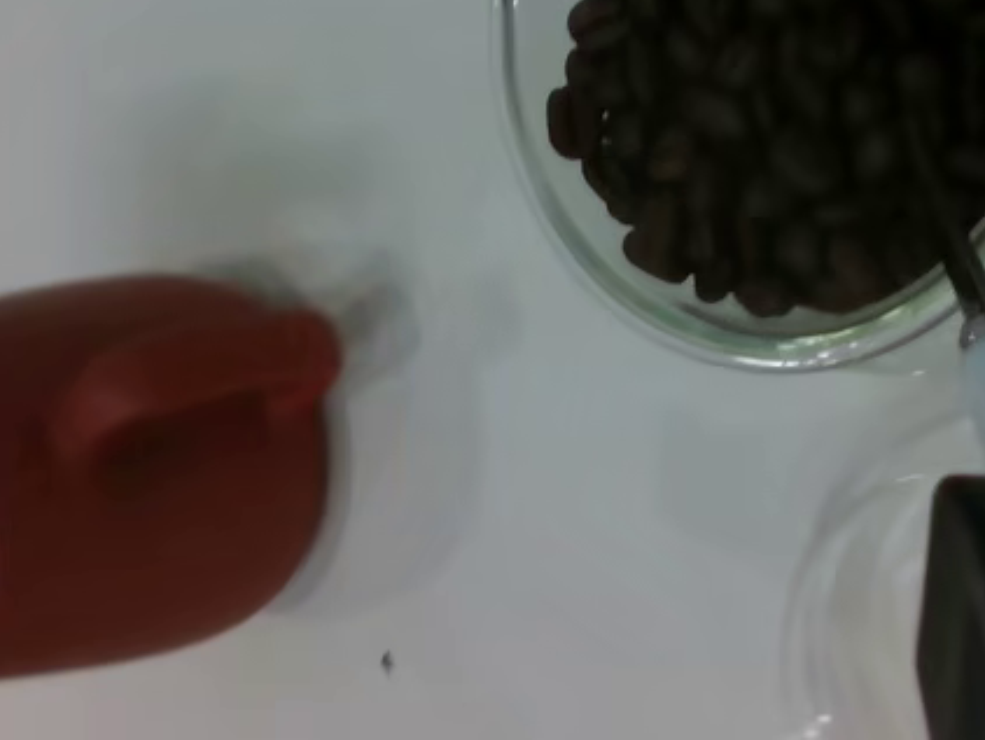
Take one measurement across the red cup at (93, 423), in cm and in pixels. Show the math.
Real size ≈ 8.6 cm
Edges: (73, 286), (128, 656)
Size in pixels = √((128 − 73)² + (656 − 286)²) = 374 px
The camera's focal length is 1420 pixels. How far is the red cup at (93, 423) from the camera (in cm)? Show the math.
Depth = focal length × real size / size in pixels = 1420 × 8.6 / 374 = 32.7 cm
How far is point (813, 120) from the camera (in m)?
0.166
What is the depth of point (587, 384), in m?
0.294
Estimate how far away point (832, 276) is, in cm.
16.3
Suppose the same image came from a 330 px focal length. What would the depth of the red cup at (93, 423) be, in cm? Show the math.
Depth = focal length × real size / size in pixels = 330 × 8.6 / 374 = 7.6 cm
